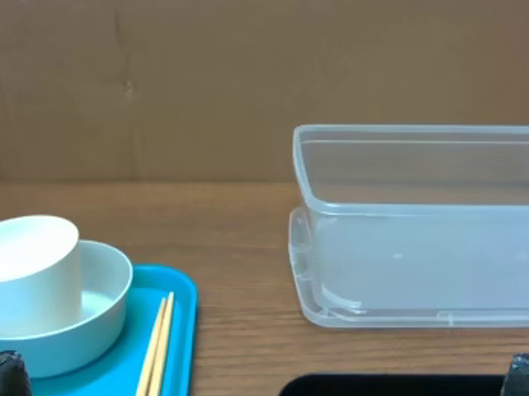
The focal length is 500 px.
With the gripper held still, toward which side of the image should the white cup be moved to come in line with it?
Right.
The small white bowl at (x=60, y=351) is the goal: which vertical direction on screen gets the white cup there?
Down.
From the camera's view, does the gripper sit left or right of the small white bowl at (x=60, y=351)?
Right.
